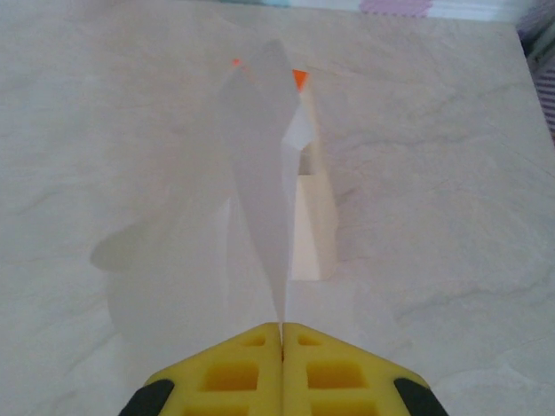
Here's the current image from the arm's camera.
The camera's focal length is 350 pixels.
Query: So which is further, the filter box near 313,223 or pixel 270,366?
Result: the filter box near 313,223
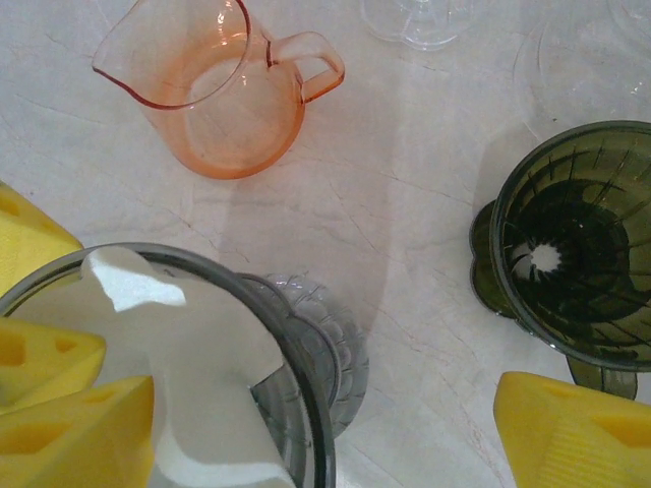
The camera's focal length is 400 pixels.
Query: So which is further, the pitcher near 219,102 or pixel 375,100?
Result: pixel 375,100
